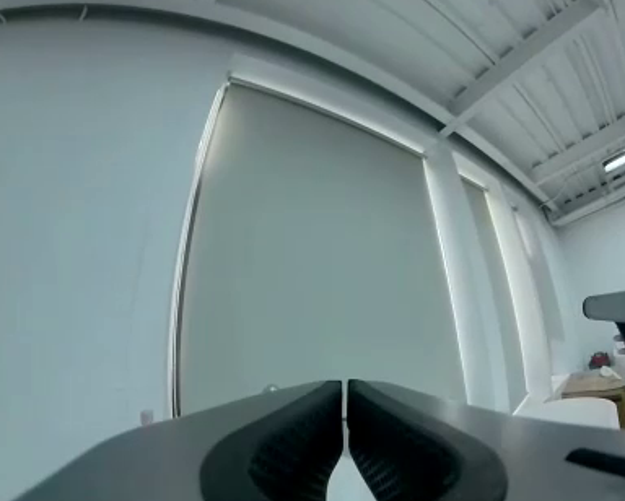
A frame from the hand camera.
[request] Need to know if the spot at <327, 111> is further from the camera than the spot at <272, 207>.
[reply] yep
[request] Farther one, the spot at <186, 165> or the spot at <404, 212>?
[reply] the spot at <404, 212>
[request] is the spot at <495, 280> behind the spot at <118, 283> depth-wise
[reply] yep
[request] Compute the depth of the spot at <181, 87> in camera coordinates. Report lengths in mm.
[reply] about 995 mm
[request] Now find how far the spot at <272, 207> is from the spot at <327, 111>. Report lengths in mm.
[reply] about 910 mm
